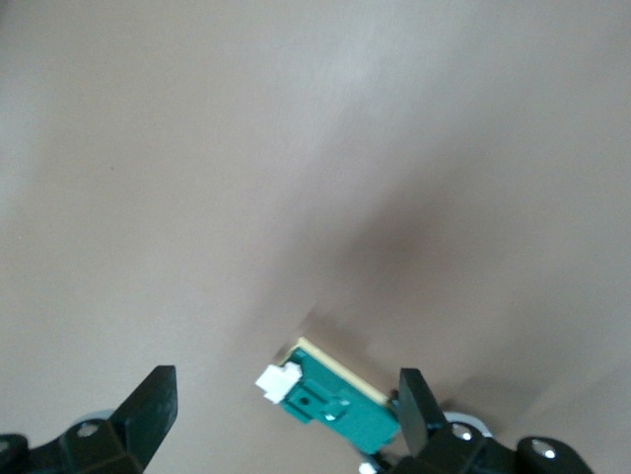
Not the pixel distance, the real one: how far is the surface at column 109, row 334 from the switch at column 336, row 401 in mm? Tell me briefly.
approx 238 mm

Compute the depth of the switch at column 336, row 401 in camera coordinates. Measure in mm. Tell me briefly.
Somewhere near 334 mm.

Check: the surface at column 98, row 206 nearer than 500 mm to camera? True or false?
true

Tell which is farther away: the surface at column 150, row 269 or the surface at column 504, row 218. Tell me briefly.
The surface at column 150, row 269 is deeper.

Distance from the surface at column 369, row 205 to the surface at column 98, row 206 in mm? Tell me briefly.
I get 246 mm.

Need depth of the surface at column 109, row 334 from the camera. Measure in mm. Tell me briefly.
385 mm from the camera.

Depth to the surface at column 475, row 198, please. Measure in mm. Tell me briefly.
Depth: 304 mm.

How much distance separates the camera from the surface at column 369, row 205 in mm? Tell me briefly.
It's 316 mm away.

